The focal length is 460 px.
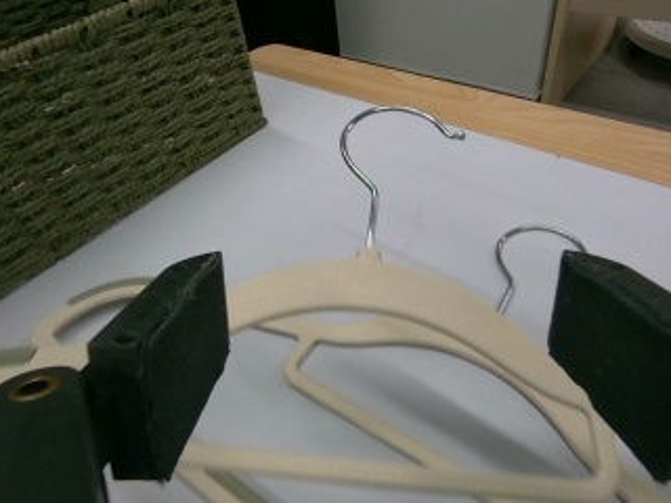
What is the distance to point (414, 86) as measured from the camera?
1.438 ft

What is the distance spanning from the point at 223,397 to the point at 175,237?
128 millimetres

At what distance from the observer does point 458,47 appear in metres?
1.368

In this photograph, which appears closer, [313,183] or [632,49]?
[313,183]

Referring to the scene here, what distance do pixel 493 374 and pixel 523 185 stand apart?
0.453ft

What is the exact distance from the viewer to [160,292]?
0.260ft

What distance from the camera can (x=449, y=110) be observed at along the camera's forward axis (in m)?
0.399

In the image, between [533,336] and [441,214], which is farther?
[441,214]

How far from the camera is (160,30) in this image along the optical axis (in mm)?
292

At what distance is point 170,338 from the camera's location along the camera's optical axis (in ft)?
0.236

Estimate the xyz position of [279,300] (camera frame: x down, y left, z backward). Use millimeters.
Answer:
(16, 18, -147)

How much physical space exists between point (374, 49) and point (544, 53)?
0.550 metres

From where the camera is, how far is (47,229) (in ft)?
0.951

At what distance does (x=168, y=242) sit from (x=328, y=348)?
140 millimetres

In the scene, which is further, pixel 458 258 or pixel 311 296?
pixel 458 258

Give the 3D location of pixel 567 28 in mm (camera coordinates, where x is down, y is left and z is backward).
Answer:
(-610, -632, -1216)

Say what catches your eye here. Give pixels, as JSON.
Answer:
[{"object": "top hanger", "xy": [378, 288]}]

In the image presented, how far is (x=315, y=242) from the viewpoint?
0.918ft
